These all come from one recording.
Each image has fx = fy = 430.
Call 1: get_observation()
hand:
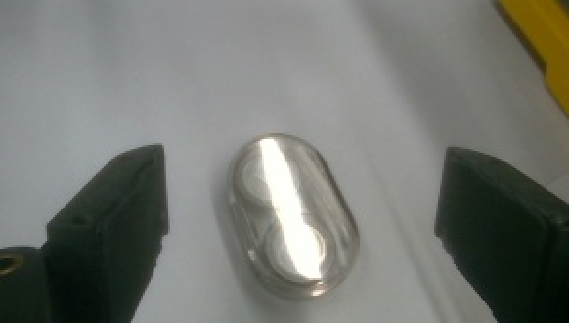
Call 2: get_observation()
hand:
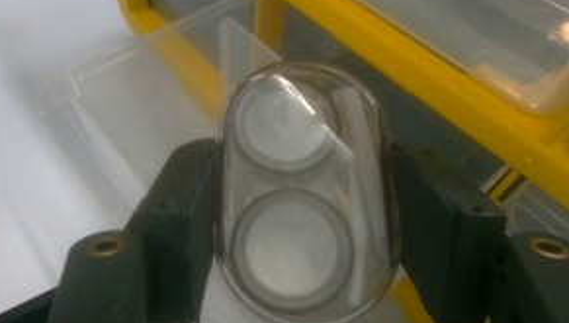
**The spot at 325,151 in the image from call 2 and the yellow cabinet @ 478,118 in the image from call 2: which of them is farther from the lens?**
the yellow cabinet @ 478,118 in the image from call 2

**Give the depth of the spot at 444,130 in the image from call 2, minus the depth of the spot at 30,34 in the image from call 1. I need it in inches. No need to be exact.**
-2 inches

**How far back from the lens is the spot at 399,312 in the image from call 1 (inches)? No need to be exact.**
7 inches

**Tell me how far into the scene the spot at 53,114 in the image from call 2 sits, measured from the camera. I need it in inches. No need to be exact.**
10 inches

